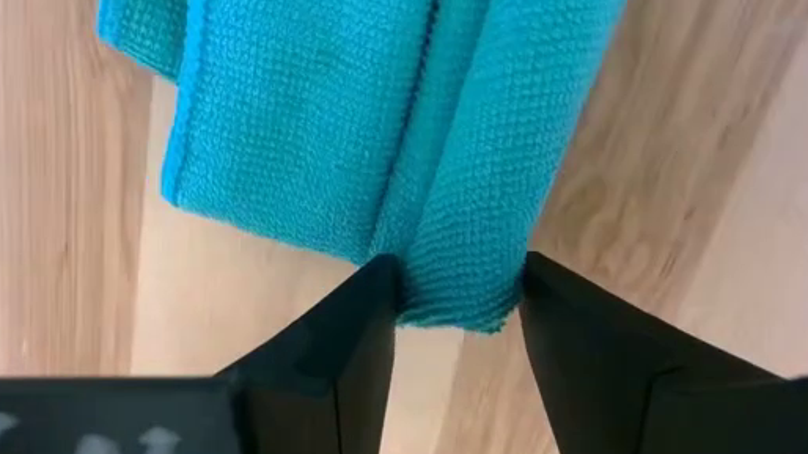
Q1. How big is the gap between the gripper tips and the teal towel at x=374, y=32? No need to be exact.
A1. Around 5 cm, I'd say.

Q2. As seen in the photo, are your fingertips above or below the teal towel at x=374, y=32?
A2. In the photo, the fingertips are below the teal towel at x=374, y=32.

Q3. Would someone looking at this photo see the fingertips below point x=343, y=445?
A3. No.

